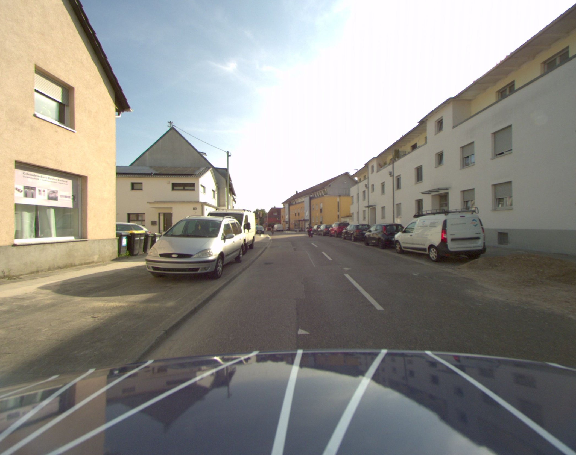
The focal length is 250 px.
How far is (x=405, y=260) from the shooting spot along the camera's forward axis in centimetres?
1032

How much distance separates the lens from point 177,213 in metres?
20.6

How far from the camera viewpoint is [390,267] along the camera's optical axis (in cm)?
887

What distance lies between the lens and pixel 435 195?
59.4 feet

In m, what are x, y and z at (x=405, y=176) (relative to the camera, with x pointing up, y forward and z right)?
(4.62, 22.12, 10.80)

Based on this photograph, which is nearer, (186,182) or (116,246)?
(116,246)

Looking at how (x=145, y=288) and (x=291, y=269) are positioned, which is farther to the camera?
(x=291, y=269)

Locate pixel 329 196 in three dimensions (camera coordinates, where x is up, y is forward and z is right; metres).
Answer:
(6.65, 52.27, 9.03)

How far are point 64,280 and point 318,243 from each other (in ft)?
48.2

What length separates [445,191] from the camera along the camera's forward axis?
54.0ft

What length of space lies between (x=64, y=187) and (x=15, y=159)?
63.4 inches

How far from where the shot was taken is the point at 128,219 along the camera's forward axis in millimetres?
21605

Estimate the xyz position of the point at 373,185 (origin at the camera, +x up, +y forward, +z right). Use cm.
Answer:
(543, 3139, 1109)

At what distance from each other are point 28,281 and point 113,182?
4.31 meters

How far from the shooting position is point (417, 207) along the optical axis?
67.1 feet

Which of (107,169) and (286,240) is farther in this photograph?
(286,240)

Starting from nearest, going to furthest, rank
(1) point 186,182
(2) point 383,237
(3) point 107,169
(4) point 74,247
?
1. (4) point 74,247
2. (3) point 107,169
3. (2) point 383,237
4. (1) point 186,182

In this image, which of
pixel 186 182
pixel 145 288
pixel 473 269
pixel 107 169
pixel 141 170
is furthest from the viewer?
pixel 141 170

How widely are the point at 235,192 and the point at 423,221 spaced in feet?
103

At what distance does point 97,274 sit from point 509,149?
58.8 feet

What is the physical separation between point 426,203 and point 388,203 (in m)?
7.27

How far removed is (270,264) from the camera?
10232mm

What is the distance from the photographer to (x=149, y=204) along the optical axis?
22213mm
